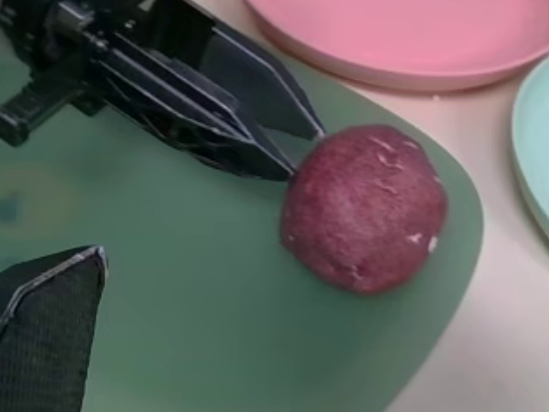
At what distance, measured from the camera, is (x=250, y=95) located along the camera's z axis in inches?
11.17

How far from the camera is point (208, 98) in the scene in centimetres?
24.6

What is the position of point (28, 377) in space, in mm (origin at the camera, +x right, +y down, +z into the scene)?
(-26, 18, 74)

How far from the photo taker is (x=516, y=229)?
0.288m

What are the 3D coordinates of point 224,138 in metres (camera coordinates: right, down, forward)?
(-0.018, -0.024, 0.251)

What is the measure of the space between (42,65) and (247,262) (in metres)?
0.102

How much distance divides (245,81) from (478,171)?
11.2 cm

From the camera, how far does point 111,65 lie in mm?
234

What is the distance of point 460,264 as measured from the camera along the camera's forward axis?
0.897 feet

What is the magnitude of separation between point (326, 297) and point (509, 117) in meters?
0.145

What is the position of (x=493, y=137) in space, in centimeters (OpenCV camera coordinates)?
(10.4, -3.3, 32.6)

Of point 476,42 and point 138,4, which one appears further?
point 476,42

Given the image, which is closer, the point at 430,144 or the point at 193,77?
the point at 193,77

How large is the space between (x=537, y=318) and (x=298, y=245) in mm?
100

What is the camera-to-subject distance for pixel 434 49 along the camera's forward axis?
1.188ft

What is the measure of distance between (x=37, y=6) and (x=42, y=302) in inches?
6.88

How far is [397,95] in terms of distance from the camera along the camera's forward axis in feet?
1.119

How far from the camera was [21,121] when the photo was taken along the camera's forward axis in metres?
0.218

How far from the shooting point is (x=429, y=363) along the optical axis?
24.6 centimetres

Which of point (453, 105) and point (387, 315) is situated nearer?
point (387, 315)

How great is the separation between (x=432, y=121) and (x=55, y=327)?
0.899 feet
